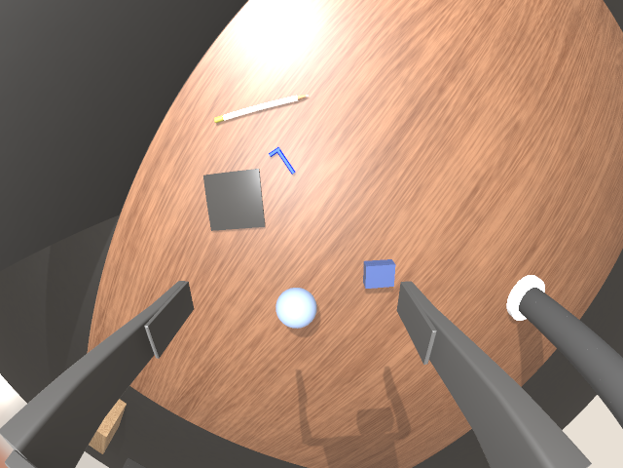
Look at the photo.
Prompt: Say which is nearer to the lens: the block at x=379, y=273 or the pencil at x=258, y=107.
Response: The nearer one is the pencil.

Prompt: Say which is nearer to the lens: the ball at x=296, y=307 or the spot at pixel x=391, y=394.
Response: The nearer one is the ball at x=296, y=307.

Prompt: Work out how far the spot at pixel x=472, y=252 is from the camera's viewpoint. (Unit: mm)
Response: The camera is 372 mm from the spot at pixel x=472, y=252.

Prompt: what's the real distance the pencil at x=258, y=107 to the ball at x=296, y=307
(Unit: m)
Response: Estimated: 0.256 m.

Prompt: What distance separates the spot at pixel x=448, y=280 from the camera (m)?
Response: 0.385 m.

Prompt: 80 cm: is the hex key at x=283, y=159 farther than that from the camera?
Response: nope

